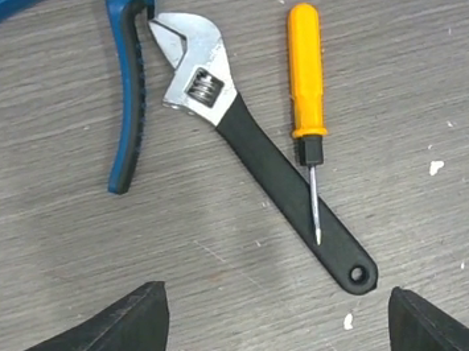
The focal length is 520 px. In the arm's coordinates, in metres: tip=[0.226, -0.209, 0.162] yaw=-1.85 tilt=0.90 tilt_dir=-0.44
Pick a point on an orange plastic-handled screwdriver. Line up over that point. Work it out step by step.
Orange plastic-handled screwdriver: pixel (303, 23)
Spot straight below the gripper: (227, 266)
Error right in the image ≈ 0.037 m
Error up in the image ≈ 0.133 m
Image right, in the arm's axes = (cos(yaw), sin(yaw)) = (cos(-1.85), sin(-1.85)) = (-0.276, -0.961)
Image up, in the arm's axes = (-sin(yaw), cos(yaw)) = (0.961, -0.276)
Move = error right * image right + error up * image up = 0.037 * (-0.276, -0.961) + 0.133 * (0.961, -0.276) = (0.118, -0.072) m
New position = tip + move = (0.226, -0.209) + (0.118, -0.072) = (0.344, -0.281) m
Distance to move = sqrt(0.118^2 + (-0.072)^2) = 0.138 m
Lined up before moving (within 0.02 m)? 0.138 >= 0.02, so no
